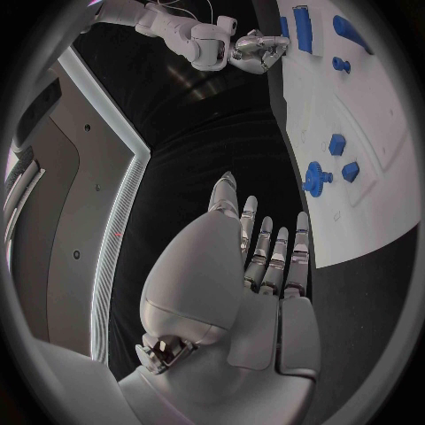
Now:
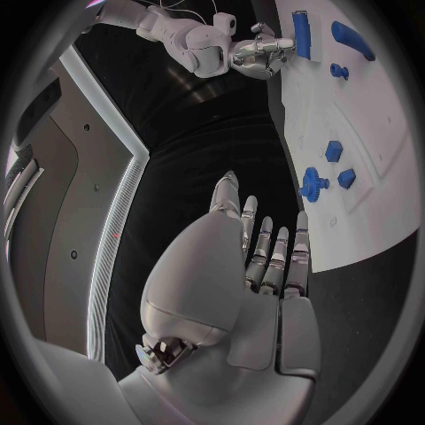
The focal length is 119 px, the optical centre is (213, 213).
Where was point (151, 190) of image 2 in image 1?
[153, 189]
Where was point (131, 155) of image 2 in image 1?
[132, 154]
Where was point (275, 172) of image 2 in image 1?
[277, 168]
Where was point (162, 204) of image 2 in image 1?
[164, 203]
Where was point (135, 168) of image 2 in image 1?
[136, 167]
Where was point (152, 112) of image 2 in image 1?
[153, 110]
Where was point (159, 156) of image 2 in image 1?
[160, 154]
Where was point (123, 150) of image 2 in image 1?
[124, 149]
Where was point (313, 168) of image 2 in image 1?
[316, 163]
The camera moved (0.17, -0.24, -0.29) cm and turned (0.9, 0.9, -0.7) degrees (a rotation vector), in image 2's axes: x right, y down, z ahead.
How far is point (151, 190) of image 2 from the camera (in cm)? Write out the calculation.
Same point in image 1: (153, 189)
Lens distortion: too large to triangulate
Depth ≈ 121.5 cm
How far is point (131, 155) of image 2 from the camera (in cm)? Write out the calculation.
Same point in image 1: (132, 154)
Lens distortion: too large to triangulate
Depth ≈ 131.7 cm
